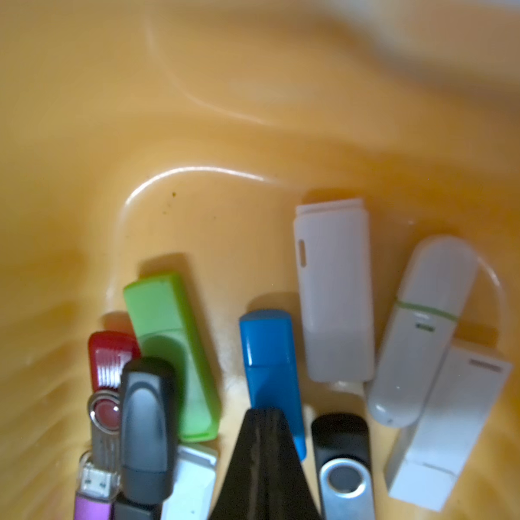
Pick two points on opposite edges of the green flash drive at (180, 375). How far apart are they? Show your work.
True size ≈ 5.9 cm
Edge pixels: (149, 276), (201, 441)
Size in pixels = √((201 - 149)² + (441 - 276)²) = 173 px
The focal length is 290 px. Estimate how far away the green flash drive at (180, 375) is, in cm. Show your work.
Depth = focal length × true size / size in pixels = 290 × 5.9 / 173 = 9.9 cm
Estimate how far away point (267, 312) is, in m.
0.10
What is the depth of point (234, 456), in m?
0.07
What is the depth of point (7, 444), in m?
0.09
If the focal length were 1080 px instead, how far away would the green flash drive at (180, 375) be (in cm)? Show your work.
Depth = focal length × true size / size in pixels = 1080 × 5.9 / 173 = 36.8 cm
